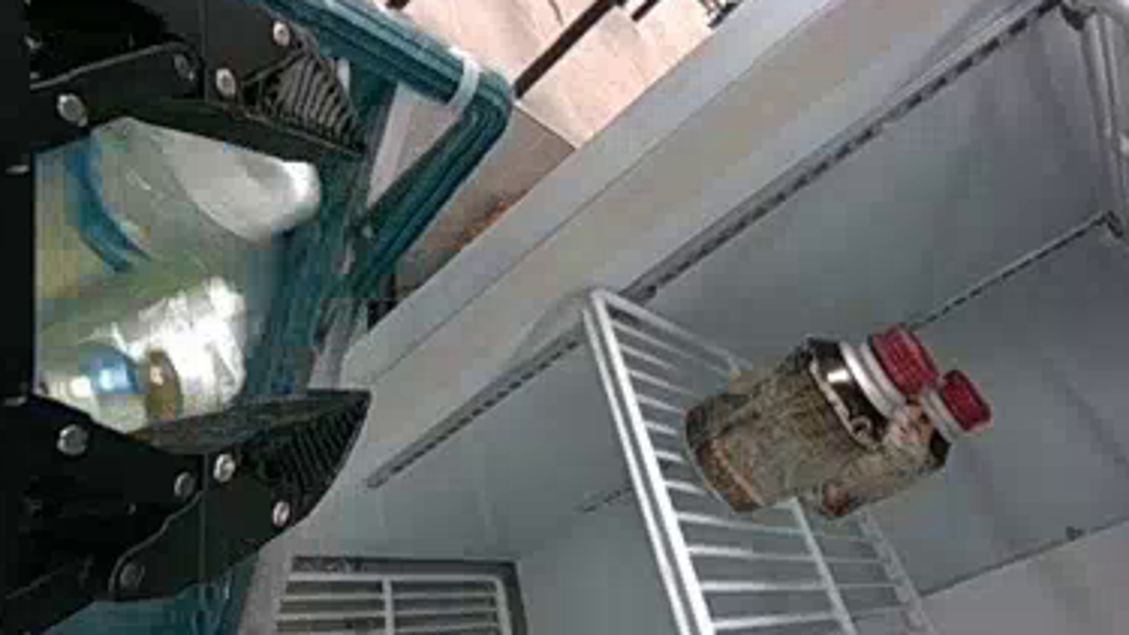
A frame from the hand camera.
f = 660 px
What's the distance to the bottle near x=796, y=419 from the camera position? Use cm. 32.6 cm
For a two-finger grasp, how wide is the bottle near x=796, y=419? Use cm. 6.0 cm
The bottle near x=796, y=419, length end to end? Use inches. 5.1 in
